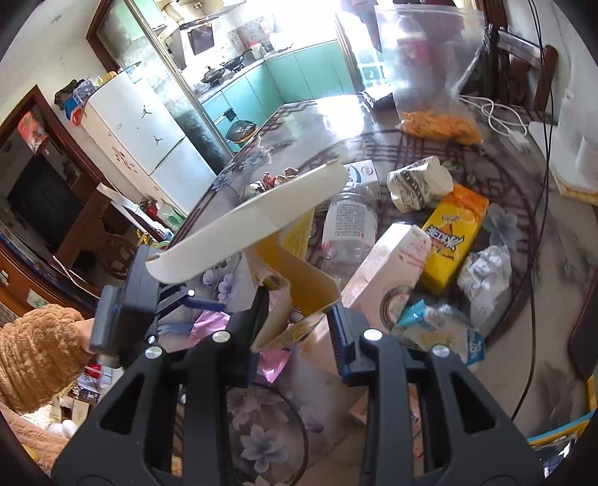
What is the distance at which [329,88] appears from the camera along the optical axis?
2310 mm

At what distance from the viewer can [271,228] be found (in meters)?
0.066

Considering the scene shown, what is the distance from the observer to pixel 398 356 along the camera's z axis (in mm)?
64

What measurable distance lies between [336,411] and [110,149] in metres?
2.150

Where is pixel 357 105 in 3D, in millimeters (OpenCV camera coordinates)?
(158, -340, 527)

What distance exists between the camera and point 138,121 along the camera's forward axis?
50.07 inches

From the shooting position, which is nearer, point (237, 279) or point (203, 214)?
point (237, 279)

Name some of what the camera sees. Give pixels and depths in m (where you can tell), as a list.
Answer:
- yellow carton (299,276): 0.101 m
- clear bottle (349,223)
- sleeve (34,355)

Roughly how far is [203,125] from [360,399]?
6.709 feet

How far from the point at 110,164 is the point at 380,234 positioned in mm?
2330

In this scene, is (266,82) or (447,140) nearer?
(447,140)

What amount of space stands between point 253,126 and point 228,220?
2186 mm

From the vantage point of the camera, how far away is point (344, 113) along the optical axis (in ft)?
1.722

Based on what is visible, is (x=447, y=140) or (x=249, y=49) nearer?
(x=447, y=140)

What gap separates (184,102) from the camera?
1.516m

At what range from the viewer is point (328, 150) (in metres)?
0.442

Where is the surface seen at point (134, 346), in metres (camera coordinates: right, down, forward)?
(-0.144, 0.098, 0.146)

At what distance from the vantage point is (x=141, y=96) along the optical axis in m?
1.215
